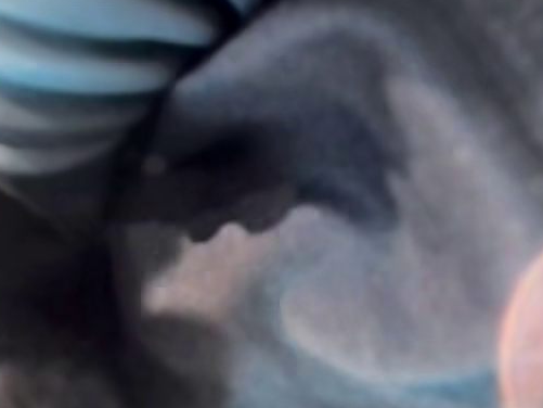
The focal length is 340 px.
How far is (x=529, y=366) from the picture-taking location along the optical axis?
0.275ft

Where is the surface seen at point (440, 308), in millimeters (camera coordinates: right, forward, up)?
(42, 87, -26)

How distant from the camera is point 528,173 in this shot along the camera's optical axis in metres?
0.082

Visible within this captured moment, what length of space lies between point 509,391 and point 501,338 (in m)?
0.014

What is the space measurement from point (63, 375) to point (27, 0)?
3.53 inches

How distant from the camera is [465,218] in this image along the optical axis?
8.5 centimetres

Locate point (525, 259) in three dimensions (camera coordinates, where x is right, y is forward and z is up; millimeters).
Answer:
(60, 82, -13)

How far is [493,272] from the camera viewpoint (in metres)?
0.084

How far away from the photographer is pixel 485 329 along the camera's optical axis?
85mm

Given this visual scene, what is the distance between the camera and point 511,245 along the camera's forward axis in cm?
8.2

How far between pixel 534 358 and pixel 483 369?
0.012 m

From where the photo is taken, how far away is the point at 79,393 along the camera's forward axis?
3.53 inches

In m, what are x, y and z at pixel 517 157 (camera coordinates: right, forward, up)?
(0.058, 0.082, 0.011)

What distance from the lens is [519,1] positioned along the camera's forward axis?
3.24 inches

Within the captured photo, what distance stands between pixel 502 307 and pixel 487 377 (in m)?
0.018

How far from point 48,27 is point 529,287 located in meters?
0.126

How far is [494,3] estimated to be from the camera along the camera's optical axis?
0.083 m
